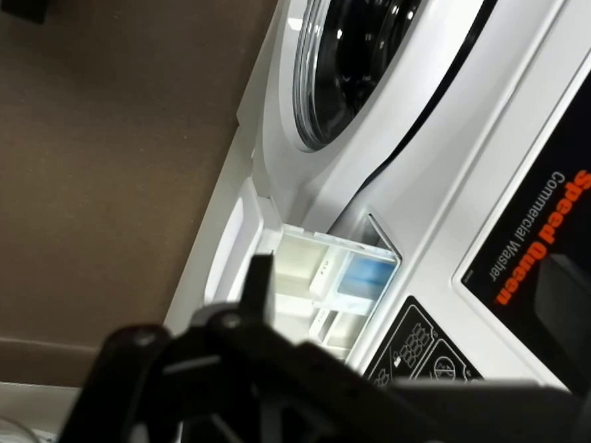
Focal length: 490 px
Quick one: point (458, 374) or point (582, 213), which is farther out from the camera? Point (458, 374)
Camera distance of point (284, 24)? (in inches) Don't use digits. Twenty-seven inches
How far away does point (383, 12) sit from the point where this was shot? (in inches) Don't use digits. Twenty-seven inches
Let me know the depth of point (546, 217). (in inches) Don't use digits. Eleven inches
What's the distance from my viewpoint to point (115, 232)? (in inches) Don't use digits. Fifty-one inches
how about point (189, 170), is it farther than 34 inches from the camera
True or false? True
